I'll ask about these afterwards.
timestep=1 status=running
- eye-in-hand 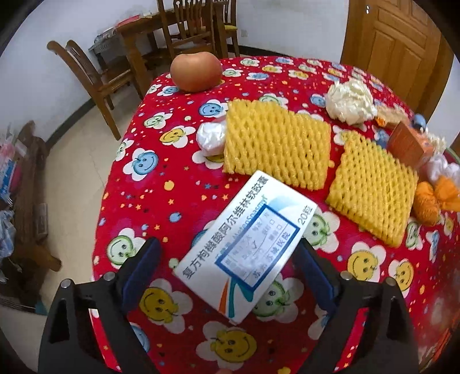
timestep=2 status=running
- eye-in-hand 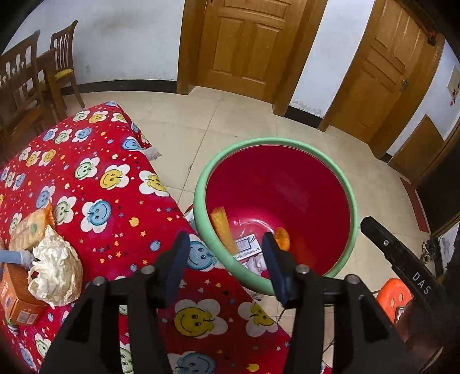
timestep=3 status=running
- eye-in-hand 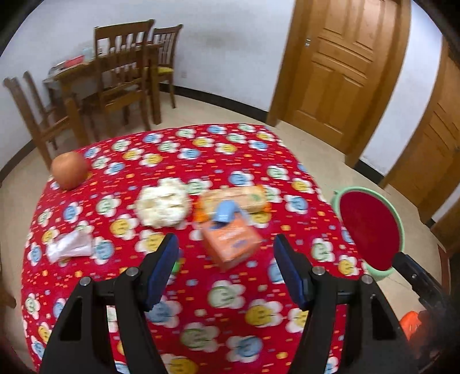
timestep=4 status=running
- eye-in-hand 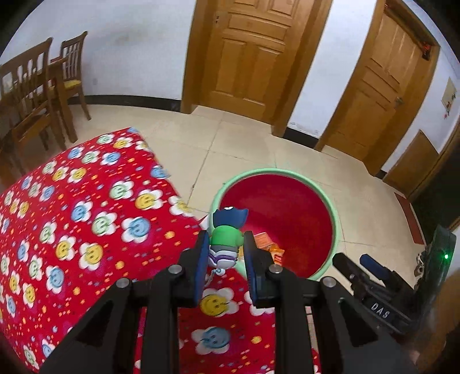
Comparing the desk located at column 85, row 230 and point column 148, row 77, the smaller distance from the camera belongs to the desk located at column 85, row 230.
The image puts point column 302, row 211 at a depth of 0.39m.
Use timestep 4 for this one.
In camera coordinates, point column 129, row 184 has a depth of 0.24m.
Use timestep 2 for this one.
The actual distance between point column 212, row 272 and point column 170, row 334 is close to 0.06m.
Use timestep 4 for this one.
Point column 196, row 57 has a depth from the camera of 1.15m.
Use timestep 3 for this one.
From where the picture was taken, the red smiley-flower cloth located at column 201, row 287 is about 0.17m away.
